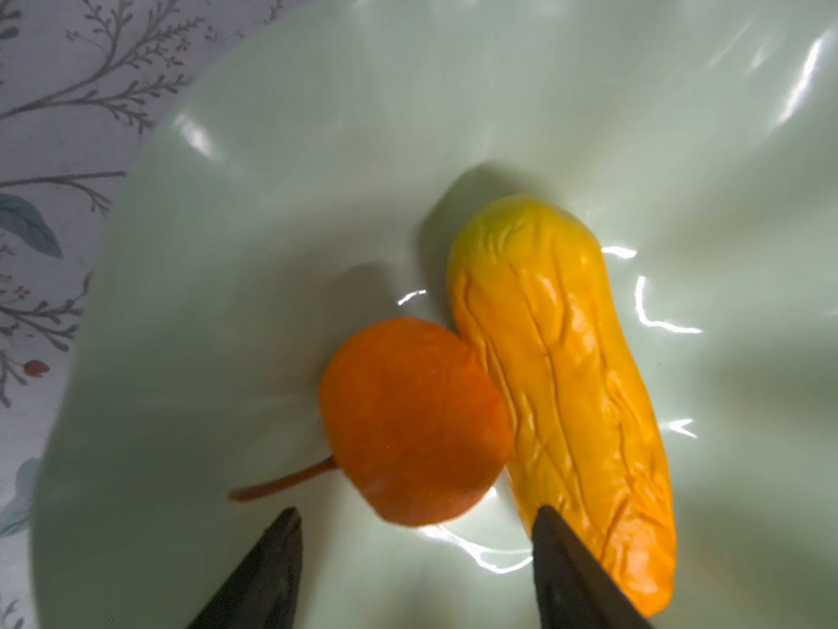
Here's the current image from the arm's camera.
Question: To keep a napkin apart from the yellow-orange elongated fruit at pixel (x=563, y=392), which side of the photo, left or right, should it be placed on?
Answer: left

Question: Turn this photo 90° to the right: does the small round orange at pixel (x=416, y=423) end up below or above the yellow-orange elongated fruit at pixel (x=563, y=392)?
Answer: above

